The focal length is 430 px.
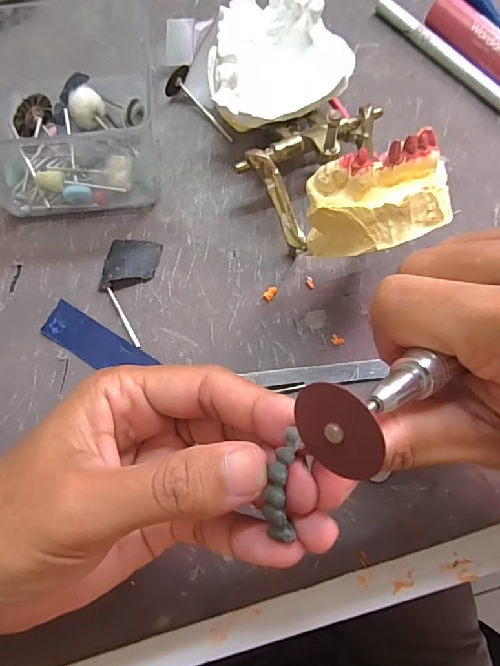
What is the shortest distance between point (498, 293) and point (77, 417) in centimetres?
12.9

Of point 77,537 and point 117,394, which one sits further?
point 117,394

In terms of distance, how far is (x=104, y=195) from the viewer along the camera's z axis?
24.1cm

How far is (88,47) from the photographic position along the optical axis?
27.2 cm

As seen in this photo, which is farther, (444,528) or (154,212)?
(154,212)

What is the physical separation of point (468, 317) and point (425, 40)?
0.23 m

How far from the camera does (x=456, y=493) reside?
0.687 ft

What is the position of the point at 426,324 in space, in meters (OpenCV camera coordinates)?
(0.048, -0.001, 0.125)

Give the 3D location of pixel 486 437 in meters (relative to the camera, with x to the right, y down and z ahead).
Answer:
(0.070, 0.032, 0.132)

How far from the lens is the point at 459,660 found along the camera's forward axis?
0.36 metres

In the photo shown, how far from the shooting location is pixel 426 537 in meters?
0.20

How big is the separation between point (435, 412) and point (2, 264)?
0.23 m

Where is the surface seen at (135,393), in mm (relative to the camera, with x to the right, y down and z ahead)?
(-40, 22, 145)

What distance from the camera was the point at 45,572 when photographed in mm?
110

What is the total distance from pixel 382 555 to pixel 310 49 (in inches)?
9.96

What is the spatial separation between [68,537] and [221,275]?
15.9 centimetres

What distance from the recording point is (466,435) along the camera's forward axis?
0.431 feet

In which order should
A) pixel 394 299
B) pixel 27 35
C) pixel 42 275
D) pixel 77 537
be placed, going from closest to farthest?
pixel 77 537
pixel 394 299
pixel 42 275
pixel 27 35

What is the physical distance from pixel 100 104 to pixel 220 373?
0.19 m

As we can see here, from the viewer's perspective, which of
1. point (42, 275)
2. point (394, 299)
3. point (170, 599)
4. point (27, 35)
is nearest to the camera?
point (394, 299)

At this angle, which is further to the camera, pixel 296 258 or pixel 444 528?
pixel 296 258

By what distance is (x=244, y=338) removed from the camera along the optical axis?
22.8 centimetres

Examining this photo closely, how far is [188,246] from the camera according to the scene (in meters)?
0.24
